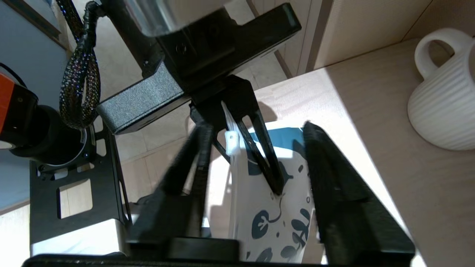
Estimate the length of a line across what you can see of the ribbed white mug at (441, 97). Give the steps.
True size ≈ 12.4 cm
Endpoints: (441, 29), (441, 147)
Size in the image = 147 - 29 = 118 px
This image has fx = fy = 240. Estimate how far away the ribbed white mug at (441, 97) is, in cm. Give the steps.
Distance = focal length × true size / size in the image = 240 × 12.4 / 118 = 25.2 cm
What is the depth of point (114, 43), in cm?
142.6
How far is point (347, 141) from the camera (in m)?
0.286
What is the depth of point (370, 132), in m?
0.286
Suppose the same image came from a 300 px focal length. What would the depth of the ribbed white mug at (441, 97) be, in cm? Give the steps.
Distance = focal length × true size / size in the image = 300 × 12.4 / 118 = 31.5 cm
